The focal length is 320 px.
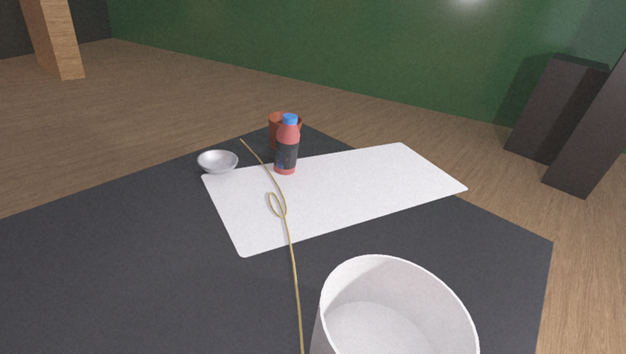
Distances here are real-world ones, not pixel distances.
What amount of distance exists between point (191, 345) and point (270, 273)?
141 mm

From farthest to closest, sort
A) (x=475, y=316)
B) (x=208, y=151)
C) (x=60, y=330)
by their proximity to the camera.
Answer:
(x=208, y=151) > (x=475, y=316) > (x=60, y=330)

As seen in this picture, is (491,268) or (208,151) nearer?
(491,268)

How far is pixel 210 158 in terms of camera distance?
27.69 inches

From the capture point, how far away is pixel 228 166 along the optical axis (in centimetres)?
70.0

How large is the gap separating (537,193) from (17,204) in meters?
2.816

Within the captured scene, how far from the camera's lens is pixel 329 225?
0.596 metres

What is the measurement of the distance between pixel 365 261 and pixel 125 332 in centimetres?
30.1

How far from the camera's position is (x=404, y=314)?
453 millimetres

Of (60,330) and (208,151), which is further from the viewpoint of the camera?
(208,151)

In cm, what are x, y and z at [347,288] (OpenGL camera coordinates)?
(4.6, -15.0, -43.6)

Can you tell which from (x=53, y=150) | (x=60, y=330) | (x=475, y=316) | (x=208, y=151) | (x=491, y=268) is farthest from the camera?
(x=53, y=150)

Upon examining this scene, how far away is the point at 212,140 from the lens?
2063 mm

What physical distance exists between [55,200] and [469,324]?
644 mm

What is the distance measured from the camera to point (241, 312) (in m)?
0.427

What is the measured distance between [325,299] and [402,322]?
0.127m

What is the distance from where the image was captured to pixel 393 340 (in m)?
0.422

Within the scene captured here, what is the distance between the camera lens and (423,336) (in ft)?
1.420

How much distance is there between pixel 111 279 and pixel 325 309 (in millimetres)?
293

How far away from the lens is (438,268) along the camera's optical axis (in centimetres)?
54.7

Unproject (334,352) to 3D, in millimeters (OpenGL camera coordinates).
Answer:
(21, -167, -307)

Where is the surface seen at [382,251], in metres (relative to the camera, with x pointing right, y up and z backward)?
(0.121, -0.128, -0.562)

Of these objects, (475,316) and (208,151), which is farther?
(208,151)
